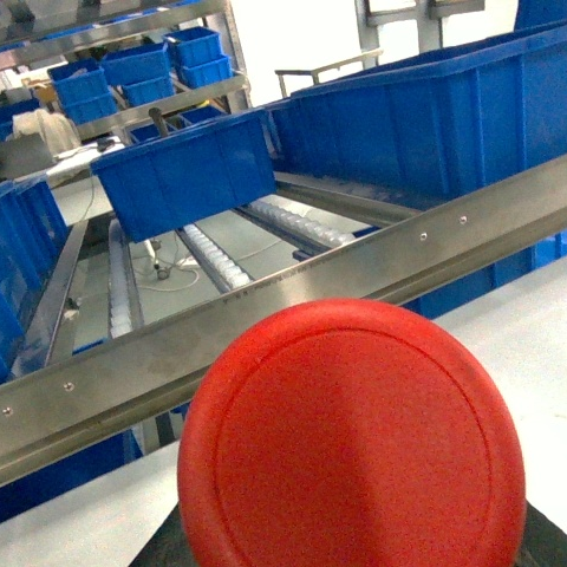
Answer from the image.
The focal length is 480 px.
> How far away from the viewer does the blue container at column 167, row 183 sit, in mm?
Around 911 millimetres.
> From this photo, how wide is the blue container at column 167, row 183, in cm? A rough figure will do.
roughly 17 centimetres
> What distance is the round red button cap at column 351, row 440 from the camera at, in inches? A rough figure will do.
It's 3 inches away.
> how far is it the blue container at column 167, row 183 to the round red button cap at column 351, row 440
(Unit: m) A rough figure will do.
Straight line: 0.91 metres.
